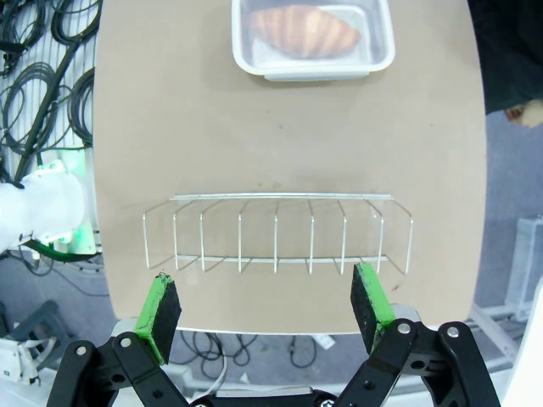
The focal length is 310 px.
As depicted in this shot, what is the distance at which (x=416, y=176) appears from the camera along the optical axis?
1.283 feet

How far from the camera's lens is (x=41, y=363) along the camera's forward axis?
117.1cm

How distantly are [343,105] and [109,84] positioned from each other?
0.352m

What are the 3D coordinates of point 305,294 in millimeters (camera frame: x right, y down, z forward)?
(47, 120, 428)

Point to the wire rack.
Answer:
[277,235]

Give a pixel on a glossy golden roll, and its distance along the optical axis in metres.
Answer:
(305, 31), 0.331 metres

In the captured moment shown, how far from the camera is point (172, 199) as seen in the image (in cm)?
41.9

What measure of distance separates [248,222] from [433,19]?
16.22 inches

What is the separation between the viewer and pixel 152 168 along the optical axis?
419 mm

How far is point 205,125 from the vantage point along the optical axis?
40.4 centimetres

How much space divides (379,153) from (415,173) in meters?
0.058

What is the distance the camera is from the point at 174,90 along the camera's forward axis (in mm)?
400

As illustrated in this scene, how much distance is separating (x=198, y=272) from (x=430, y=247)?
33.8 cm

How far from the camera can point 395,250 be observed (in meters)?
0.408

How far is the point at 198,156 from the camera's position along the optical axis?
0.411m

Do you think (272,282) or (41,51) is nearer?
(272,282)

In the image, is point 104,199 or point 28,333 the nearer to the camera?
point 104,199

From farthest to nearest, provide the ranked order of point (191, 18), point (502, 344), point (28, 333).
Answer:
point (28, 333) > point (502, 344) > point (191, 18)

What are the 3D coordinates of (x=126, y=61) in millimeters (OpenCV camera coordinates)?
(-221, -227, 399)
